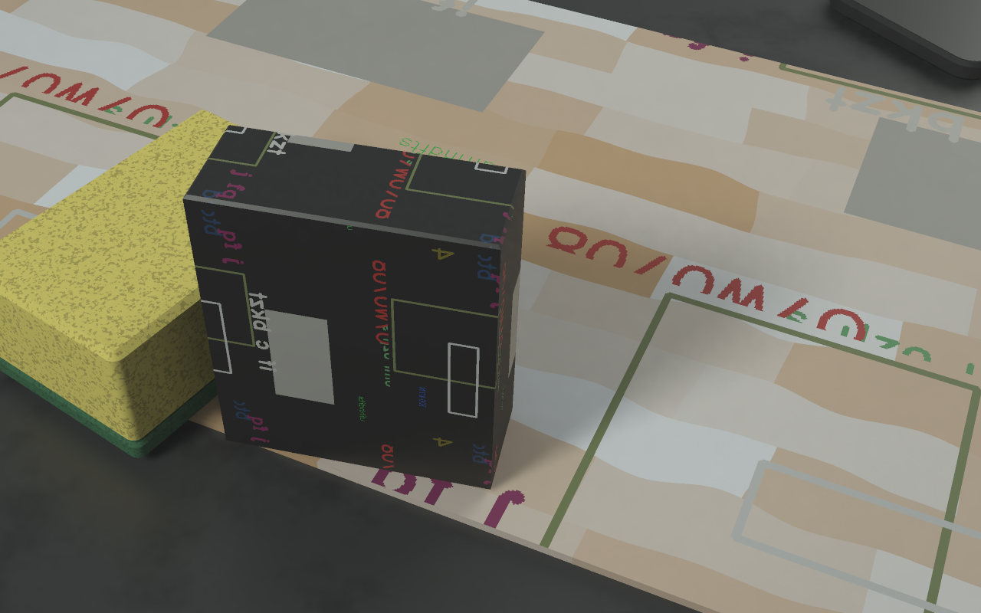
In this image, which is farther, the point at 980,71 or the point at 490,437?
the point at 980,71

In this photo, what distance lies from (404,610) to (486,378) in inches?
2.40

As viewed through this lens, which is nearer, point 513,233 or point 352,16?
point 513,233

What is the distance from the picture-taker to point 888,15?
1.662 ft

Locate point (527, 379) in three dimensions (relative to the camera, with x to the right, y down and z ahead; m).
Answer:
(0.011, 0.021, 0.366)

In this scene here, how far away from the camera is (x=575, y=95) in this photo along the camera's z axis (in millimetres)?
470

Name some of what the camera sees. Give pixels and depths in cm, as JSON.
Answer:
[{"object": "box", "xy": [360, 300], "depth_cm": 29.8}]

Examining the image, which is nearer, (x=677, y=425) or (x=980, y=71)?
(x=677, y=425)

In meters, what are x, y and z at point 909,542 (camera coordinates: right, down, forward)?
(0.108, 0.061, 0.328)

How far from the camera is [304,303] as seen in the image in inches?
11.90

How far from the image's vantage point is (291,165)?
29.6 cm

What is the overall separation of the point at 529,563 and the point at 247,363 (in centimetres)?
8.8

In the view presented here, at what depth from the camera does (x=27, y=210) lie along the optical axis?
16.31 inches

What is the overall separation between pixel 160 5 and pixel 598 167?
7.73 inches

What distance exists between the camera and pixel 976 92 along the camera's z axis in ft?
1.586

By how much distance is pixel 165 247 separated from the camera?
342 millimetres

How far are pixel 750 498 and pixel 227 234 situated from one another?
15.2 centimetres

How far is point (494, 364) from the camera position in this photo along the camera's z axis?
11.91 inches
